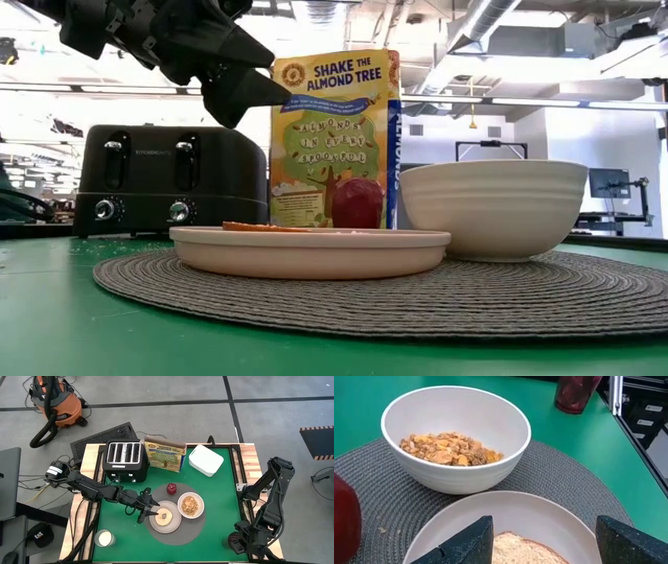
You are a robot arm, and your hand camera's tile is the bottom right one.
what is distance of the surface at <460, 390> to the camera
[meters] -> Close to 0.32 meters.
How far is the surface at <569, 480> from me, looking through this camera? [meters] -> I'd estimate 0.33 meters.
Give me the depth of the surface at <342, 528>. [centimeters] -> Depth: 19 centimeters.
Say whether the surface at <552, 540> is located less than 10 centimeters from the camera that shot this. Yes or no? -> no
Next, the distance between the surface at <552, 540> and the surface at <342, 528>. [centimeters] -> Around 18 centimeters.
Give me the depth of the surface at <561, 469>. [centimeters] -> Looks like 35 centimeters.
